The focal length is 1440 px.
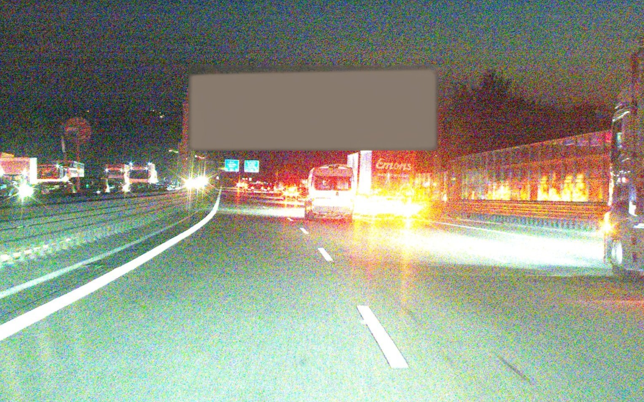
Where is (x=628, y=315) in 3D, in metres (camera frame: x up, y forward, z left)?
(-1.39, 17.43, -3.73)

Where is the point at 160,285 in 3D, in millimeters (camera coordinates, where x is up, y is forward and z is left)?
(-1267, 21680, 2428)

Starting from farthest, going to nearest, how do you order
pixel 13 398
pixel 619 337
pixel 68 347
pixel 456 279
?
pixel 456 279
pixel 619 337
pixel 68 347
pixel 13 398

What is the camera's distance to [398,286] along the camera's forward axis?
22157mm

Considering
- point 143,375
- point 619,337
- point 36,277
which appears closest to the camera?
point 143,375

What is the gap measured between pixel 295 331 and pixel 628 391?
499cm

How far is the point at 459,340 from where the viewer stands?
1440 cm

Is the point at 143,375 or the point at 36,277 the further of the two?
the point at 36,277

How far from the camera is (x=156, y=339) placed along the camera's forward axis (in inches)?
560

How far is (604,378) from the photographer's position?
1152 centimetres

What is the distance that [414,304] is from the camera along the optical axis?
61.5 ft

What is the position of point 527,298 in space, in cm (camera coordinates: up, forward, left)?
(-136, 2010, -289)

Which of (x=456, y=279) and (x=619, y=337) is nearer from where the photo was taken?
(x=619, y=337)

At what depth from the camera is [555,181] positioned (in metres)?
70.6

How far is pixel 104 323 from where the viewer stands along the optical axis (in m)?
15.8

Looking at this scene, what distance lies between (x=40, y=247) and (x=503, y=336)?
12.4 m

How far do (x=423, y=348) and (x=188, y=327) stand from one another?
2974 mm

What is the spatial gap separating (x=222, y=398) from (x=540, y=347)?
4534mm

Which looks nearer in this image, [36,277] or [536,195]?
[36,277]

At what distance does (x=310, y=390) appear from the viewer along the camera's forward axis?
423 inches

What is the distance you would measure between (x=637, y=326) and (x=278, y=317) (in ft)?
13.5

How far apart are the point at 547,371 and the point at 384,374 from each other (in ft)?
4.62

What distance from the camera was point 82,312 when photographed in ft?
56.7
